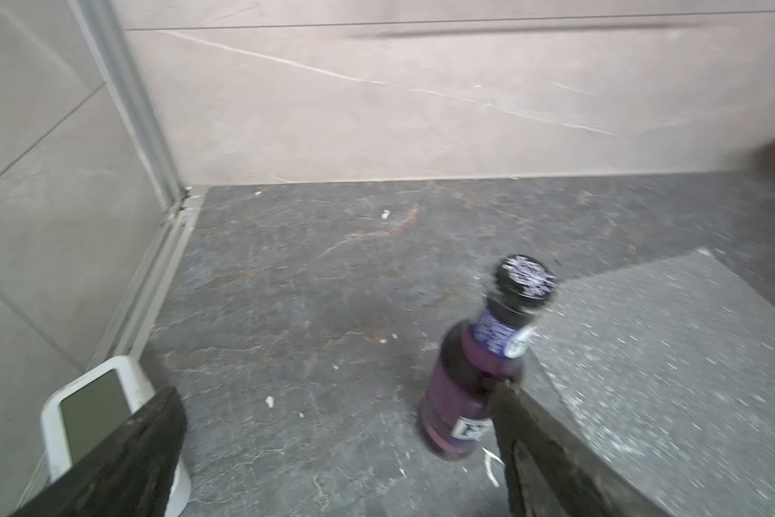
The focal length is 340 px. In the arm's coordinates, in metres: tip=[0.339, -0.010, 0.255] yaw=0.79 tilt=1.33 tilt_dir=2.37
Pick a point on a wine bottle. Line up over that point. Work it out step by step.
Wine bottle: at (458, 382)
Going straight down, the gripper lands: below the image
Error right in the image ≈ 0.074 m
Error up in the image ≈ 0.062 m
Image right, in the arm's axes = (cos(yaw), sin(yaw)) = (cos(0.79), sin(0.79)) = (0.704, 0.710)
Image up, in the arm's axes = (-sin(yaw), cos(yaw)) = (-0.710, 0.704)
Move = error right * image right + error up * image up = 0.074 * (0.704, 0.710) + 0.062 * (-0.710, 0.704) = (0.008, 0.096) m
Goal = tip + move = (0.339, -0.010) + (0.008, 0.096) = (0.347, 0.086) m
Distance to move = sqrt(0.008^2 + 0.096^2) = 0.096 m
Lined up before the move (within 0.02 m)? 0.096 >= 0.02, so no
